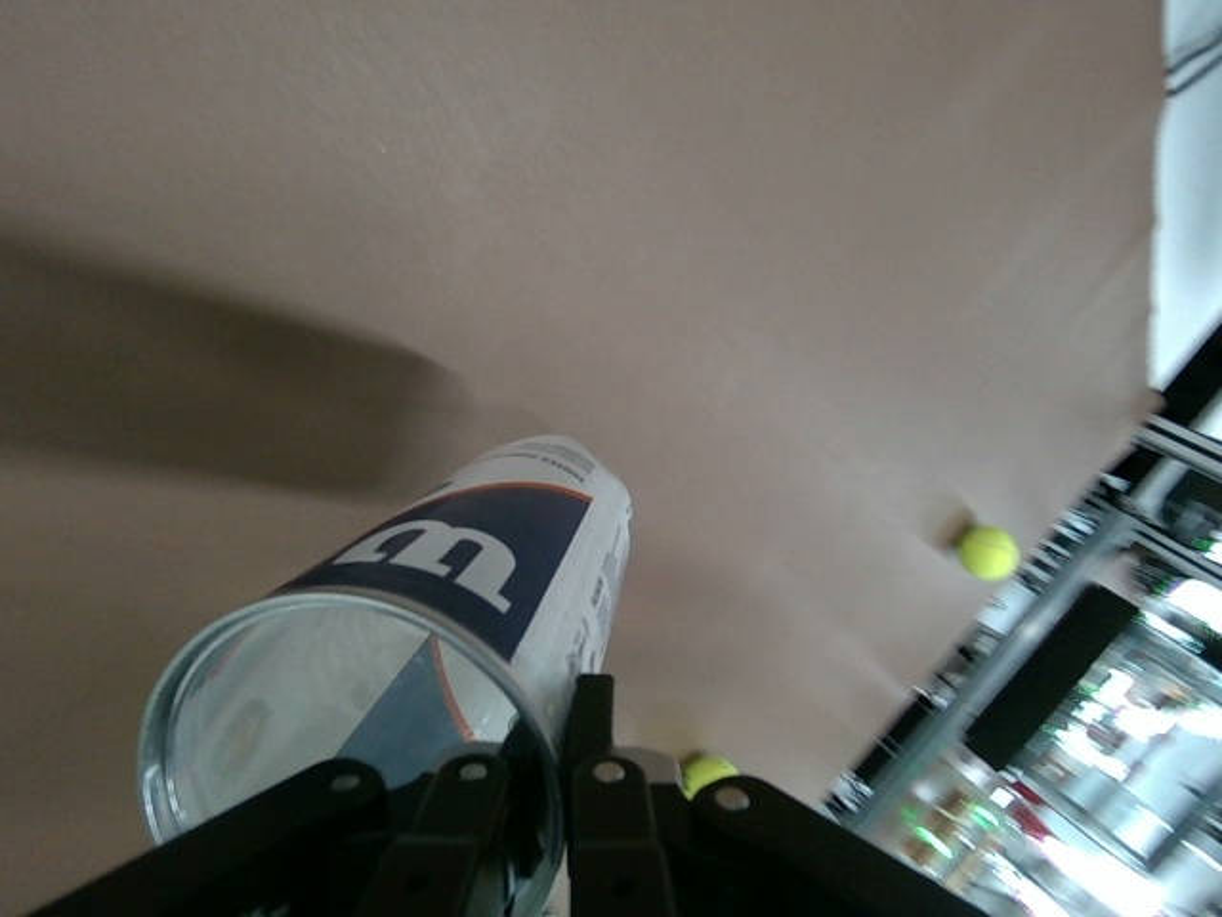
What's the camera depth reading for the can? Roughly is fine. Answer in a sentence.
The distance between the lens and the can is 0.12 m.
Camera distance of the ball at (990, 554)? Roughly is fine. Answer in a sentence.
Looking through the camera, the ball at (990, 554) is about 0.89 m away.
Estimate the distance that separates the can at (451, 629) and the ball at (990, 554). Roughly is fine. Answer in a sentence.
Measured in 3D, the distance from the can at (451, 629) to the ball at (990, 554) is 0.91 m.
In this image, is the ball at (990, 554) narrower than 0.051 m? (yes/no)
No.
